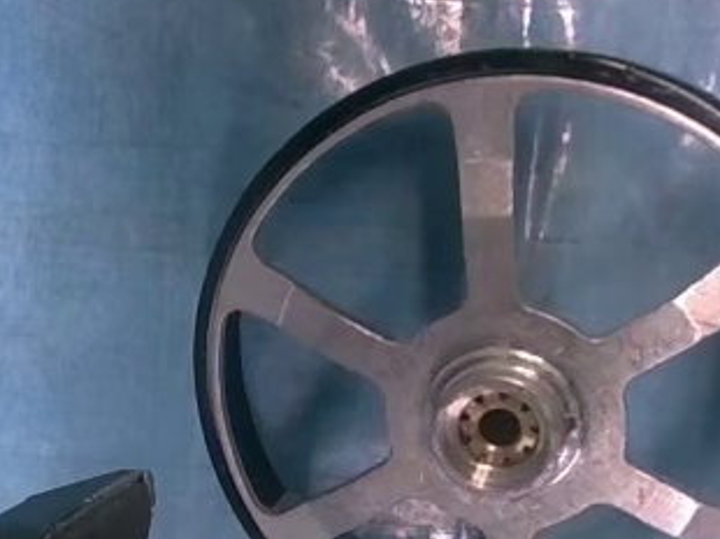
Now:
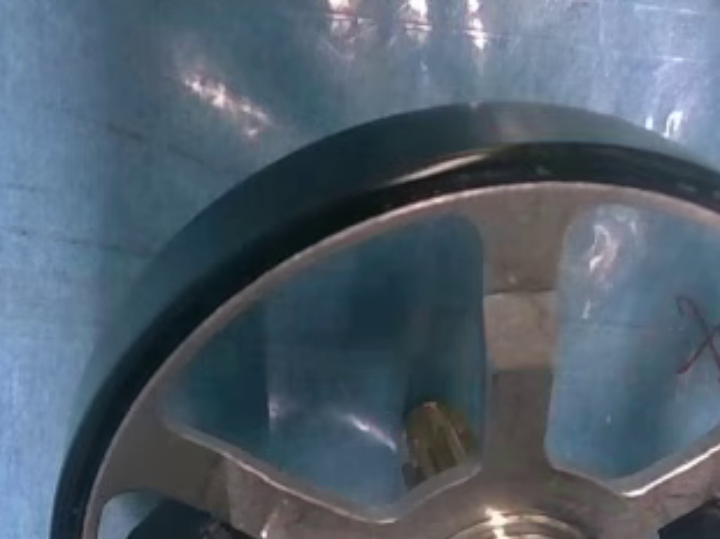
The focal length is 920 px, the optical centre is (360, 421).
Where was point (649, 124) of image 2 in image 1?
[712, 80]
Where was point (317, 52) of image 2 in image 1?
[439, 31]
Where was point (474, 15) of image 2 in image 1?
out of view
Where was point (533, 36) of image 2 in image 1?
[614, 11]
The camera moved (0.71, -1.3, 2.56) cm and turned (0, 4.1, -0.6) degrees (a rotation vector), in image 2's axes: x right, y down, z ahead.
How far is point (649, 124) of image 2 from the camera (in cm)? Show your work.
In image 1: (712, 80)
Lens distortion: small
Corrected for the turn = (712, 80) rotated by (0, -4.1, 0.6) degrees = (642, 92)
Shift in y = 92 - 124 = -32 px
Pixels from centre = 92 - 421 = -329 px
Depth = (focal length * move down - pixels from centre * move ahead) / shift = (920 * (-1.3) - (-329) * 2.56) / (-32) = (-1196 - (-842.24)) / (-32) = -353.76 / (-32) = 11.1 cm
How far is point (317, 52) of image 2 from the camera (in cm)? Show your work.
In image 1: (439, 31)
Lens distortion: small
Corrected for the turn = (439, 31) rotated by (0, -4.1, 0.6) degrees = (377, 33)
Shift in x = 377 - 317 = 60 px
Pixels from centre = 377 - 360 = 17 px
Depth = (focal length * move right - pixels from centre * move ahead) / shift = (920 * 0.71 - 17 * 2.56) / 60 = (653.2 - 43.52) / 60 = 609.68 / 60 = 10.2 cm
